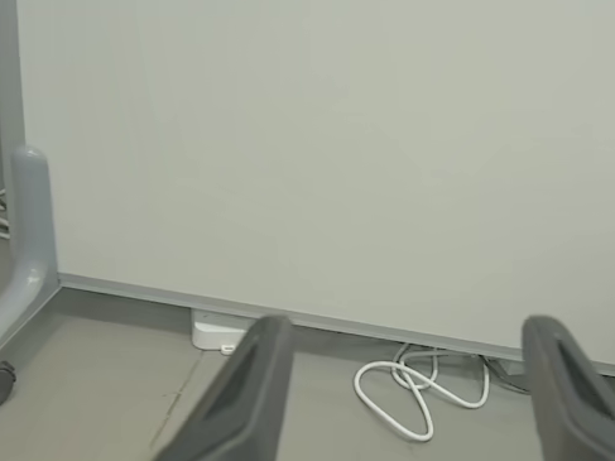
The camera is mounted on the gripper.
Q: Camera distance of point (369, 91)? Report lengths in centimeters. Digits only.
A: 70.5
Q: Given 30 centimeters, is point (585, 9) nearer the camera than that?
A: No
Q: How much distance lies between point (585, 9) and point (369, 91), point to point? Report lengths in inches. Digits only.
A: 9.7
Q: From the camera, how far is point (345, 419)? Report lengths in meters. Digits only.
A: 0.780
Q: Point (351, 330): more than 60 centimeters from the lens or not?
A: Yes
